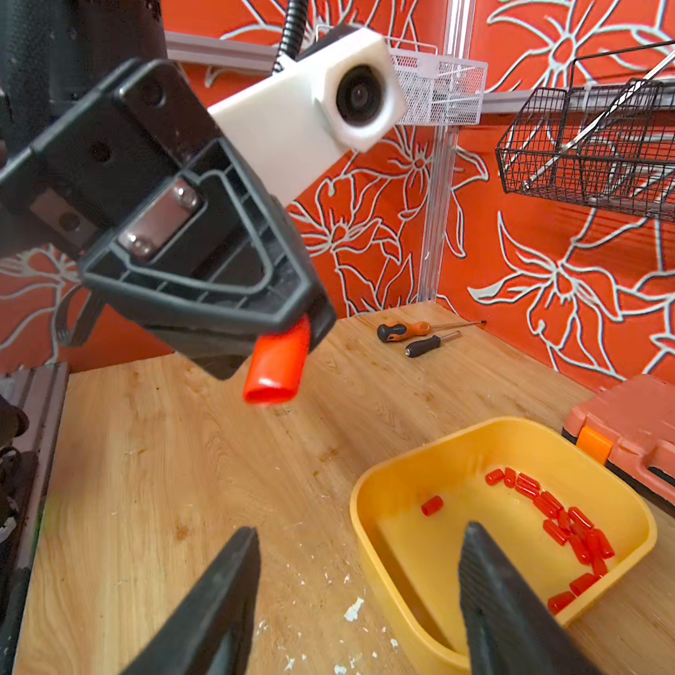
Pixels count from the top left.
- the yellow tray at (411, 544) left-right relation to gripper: Right
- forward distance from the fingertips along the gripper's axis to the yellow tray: 17 cm
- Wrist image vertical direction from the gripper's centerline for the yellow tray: Down
